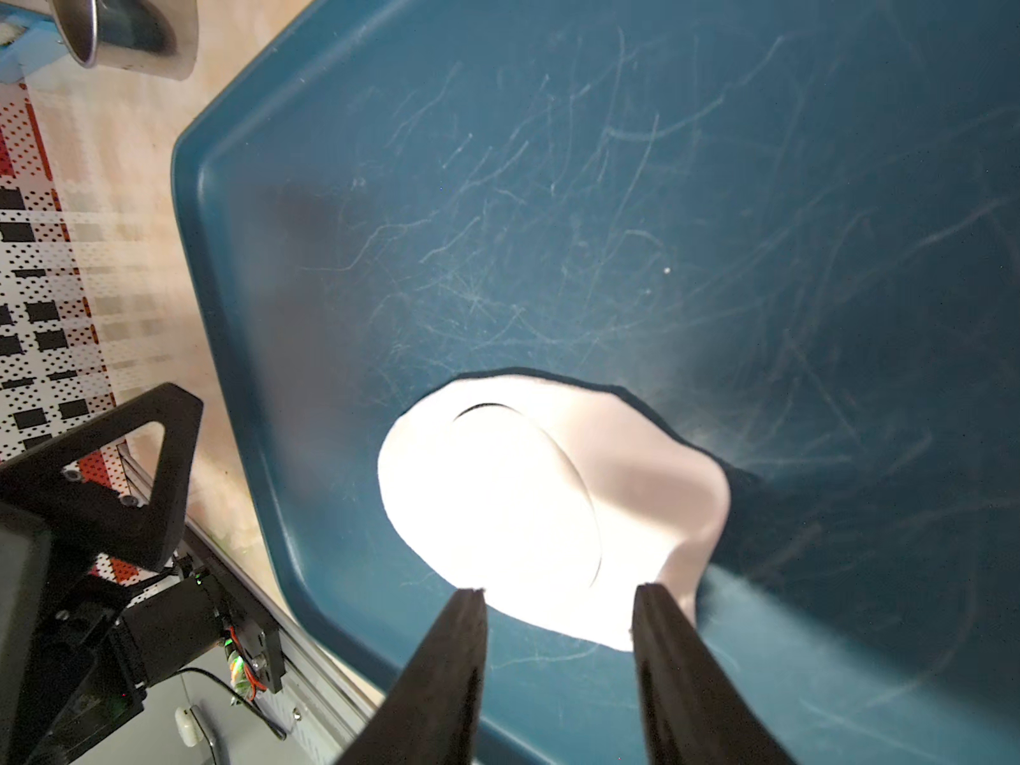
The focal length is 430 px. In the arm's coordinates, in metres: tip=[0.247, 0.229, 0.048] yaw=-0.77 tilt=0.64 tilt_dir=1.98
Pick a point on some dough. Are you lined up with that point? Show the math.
Dough: at (700, 502)
Where the gripper would land if lowered vertically: (619, 546)
Offset right in the image ≈ 0.021 m
Offset up in the image ≈ 0.019 m
Image right, in the arm's axes = (cos(yaw), sin(yaw)) = (cos(-0.77), sin(-0.77)) = (0.718, -0.696)
Image up, in the arm's axes = (-sin(yaw), cos(yaw)) = (0.696, 0.718)
Move = offset right · image right + offset up · image up = 0.021 · (0.718, -0.696) + 0.019 · (0.696, 0.718) = (0.028, -0.001) m
Target = tip + move = (0.247, 0.229) + (0.028, -0.001) = (0.275, 0.228) m
Distance to move = √(0.028² + (-0.001)²) = 0.028 m
Lined up (within 0.02 m)? 0.028 ≥ 0.02, so no
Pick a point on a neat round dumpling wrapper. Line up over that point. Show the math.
Neat round dumpling wrapper: at (519, 502)
Where the gripper would land if lowered vertically: (619, 546)
Offset right in the image ≈ -0.035 m
Offset up in the image ≈ 0.002 m
Image right, in the arm's axes = (cos(yaw), sin(yaw)) = (cos(-0.77), sin(-0.77)) = (0.718, -0.696)
Image up, in the arm's axes = (-sin(yaw), cos(yaw)) = (0.696, 0.718)
Move = offset right · image right + offset up · image up = -0.035 · (0.718, -0.696) + 0.002 · (0.696, 0.718) = (-0.024, 0.026) m
Target = tip + move = (0.247, 0.229) + (-0.024, 0.026) = (0.223, 0.255) m
Distance to move = √((-0.024)² + 0.026²) = 0.035 m
Lined up already (within 0.02 m)? 0.035 ≥ 0.02, so no
